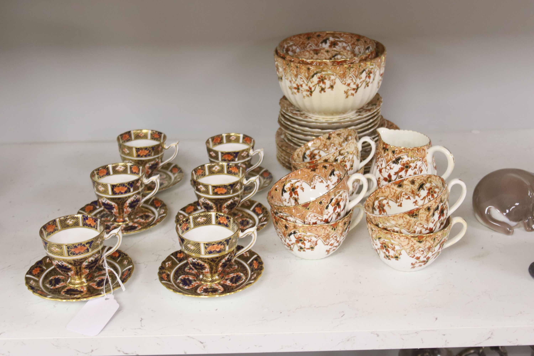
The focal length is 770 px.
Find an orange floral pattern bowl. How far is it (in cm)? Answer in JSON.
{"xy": [330, 84], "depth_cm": 97.9}
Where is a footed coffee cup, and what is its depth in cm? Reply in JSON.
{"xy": [76, 246], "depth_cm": 82.9}
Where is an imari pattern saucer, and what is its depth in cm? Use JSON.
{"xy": [94, 286], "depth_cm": 85.1}
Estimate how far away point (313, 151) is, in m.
1.02
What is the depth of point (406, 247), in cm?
85.0
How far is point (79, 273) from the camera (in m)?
0.85
